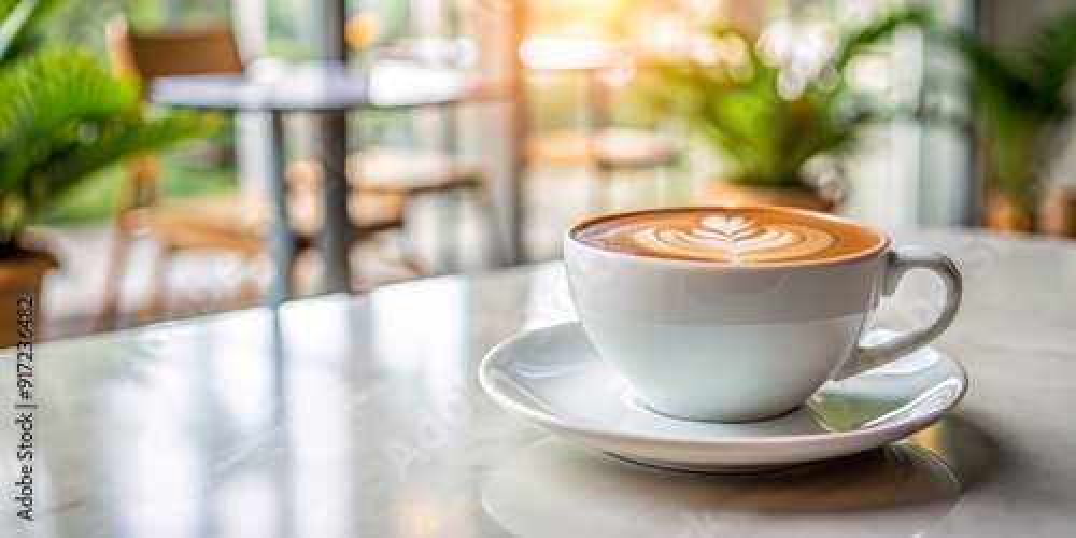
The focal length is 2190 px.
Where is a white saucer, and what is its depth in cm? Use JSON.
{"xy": [646, 435], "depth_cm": 67.9}
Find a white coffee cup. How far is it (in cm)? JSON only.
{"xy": [741, 302], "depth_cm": 68.3}
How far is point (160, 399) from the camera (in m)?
0.741
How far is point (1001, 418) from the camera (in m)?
0.727
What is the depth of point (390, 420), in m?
0.726
